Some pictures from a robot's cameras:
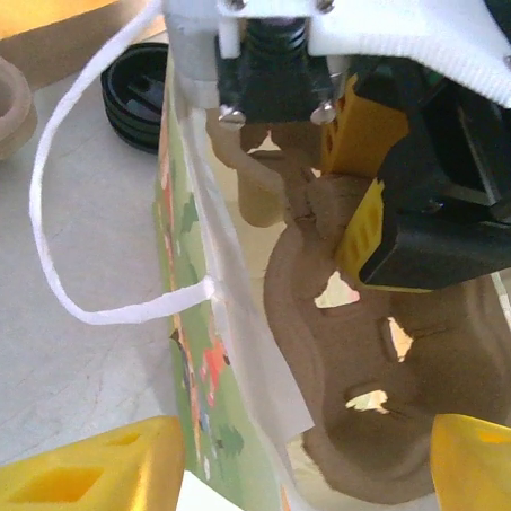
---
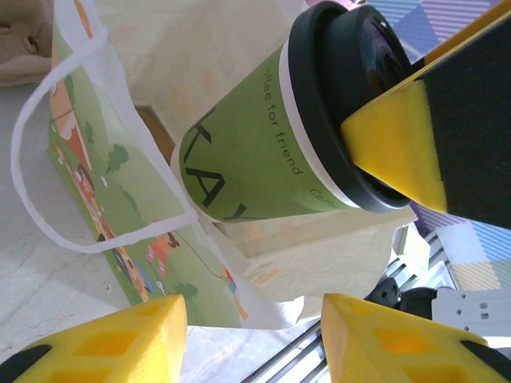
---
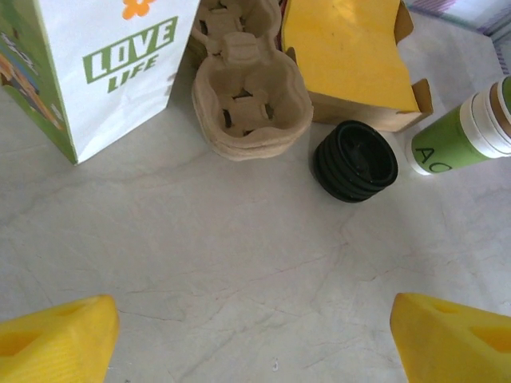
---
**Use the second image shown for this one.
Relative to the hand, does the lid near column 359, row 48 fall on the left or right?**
With respect to the fingers, the lid near column 359, row 48 is located on the right.

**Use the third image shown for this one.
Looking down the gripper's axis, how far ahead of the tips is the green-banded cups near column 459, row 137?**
The forward distance from the fingertips along the gripper's axis to the green-banded cups near column 459, row 137 is 30.3 centimeters.

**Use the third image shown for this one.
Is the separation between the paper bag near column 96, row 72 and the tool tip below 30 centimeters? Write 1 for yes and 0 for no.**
1

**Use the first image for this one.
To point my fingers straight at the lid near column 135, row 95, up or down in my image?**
To point right at the lid near column 135, row 95, the image-frame shift for the gripper is up.

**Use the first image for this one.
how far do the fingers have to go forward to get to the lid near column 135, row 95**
The approach-axis offset between the TCP and the lid near column 135, row 95 is 31.4 centimeters.

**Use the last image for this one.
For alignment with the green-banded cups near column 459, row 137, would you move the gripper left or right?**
For alignment with the green-banded cups near column 459, row 137, the direction of travel is right.

